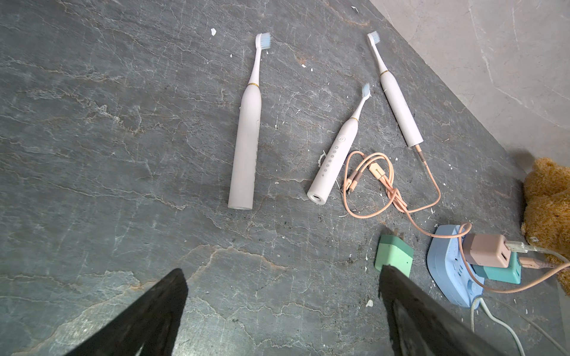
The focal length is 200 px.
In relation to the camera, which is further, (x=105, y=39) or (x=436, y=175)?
(x=436, y=175)

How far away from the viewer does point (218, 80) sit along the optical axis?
23.9cm

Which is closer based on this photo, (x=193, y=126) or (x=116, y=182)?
(x=116, y=182)

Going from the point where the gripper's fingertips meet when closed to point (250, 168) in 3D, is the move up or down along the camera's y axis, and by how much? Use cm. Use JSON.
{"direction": "up", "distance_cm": 5.2}

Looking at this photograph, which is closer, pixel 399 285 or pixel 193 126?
pixel 399 285

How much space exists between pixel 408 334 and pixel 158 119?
240 mm

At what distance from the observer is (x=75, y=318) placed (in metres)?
0.147

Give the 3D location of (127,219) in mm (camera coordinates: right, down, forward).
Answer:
(-136, 40, 173)

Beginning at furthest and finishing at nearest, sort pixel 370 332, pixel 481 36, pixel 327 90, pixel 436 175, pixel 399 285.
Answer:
1. pixel 481 36
2. pixel 436 175
3. pixel 327 90
4. pixel 370 332
5. pixel 399 285

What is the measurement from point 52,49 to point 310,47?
299 millimetres

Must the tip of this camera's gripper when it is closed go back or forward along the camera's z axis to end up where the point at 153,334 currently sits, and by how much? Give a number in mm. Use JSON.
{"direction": "back", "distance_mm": 23}

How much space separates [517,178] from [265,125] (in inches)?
29.64

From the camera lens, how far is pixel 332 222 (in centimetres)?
26.2

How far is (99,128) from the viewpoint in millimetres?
179

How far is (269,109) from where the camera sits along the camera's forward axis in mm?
260

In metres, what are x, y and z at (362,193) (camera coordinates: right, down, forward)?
(0.117, 0.032, 0.297)

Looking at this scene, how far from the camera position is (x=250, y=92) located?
0.231 metres

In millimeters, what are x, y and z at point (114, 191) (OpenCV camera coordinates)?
(-148, 18, 173)

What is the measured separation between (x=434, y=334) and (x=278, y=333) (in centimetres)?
18.5

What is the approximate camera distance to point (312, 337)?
0.712 feet

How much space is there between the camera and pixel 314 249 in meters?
0.242

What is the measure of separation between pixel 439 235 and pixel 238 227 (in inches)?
12.92

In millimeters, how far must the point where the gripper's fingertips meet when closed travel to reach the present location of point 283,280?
137

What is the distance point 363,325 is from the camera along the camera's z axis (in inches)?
9.72

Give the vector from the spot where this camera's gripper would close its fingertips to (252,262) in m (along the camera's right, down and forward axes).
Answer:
(-0.034, 0.039, 0.113)

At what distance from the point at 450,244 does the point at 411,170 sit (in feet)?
0.402

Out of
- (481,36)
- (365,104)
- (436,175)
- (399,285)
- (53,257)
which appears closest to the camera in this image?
(399,285)
